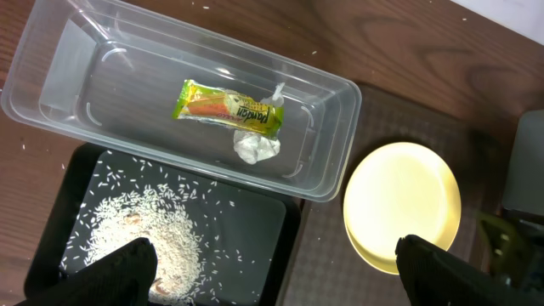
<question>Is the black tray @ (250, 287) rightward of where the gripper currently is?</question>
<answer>no</answer>
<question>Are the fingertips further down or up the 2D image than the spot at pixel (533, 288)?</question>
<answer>up</answer>
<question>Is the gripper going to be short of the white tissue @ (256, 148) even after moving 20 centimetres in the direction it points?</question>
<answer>yes</answer>
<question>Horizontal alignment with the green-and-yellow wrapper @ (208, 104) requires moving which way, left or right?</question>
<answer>left</answer>
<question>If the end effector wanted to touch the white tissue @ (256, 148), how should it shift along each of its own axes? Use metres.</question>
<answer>left 0.022, down 0.073 and forward 0.241</answer>
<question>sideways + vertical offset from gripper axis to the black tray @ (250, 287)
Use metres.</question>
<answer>left 0.031 and down 0.250</answer>
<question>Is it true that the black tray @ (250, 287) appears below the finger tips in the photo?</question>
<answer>yes</answer>
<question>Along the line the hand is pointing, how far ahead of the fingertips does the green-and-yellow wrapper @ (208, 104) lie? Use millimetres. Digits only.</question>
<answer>258</answer>
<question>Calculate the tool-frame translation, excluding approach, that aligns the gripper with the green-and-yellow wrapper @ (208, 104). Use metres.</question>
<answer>left 0.079 and down 0.023</answer>
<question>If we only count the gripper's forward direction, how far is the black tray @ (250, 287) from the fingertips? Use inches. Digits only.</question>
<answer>7.1</answer>
